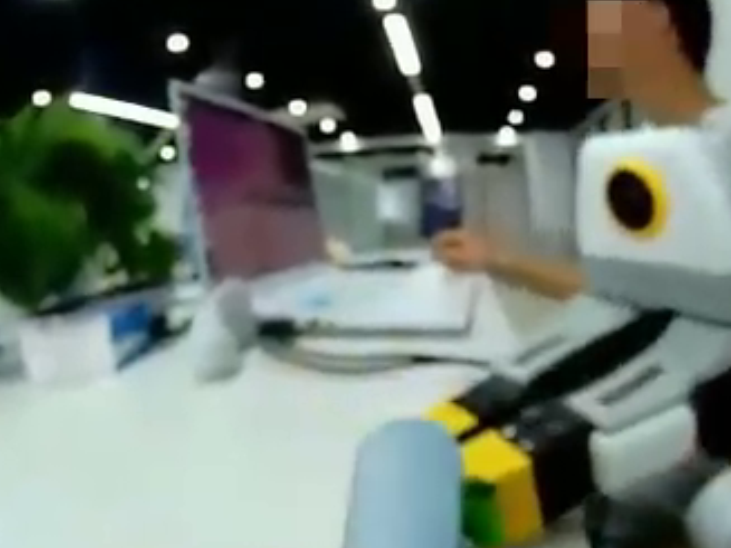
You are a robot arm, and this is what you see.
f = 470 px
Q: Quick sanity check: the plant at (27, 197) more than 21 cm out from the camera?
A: Yes.
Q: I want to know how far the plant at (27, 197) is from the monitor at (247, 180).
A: 27.5 cm.
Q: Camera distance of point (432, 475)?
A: 8.2 cm.
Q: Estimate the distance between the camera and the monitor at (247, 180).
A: 56.3 cm.
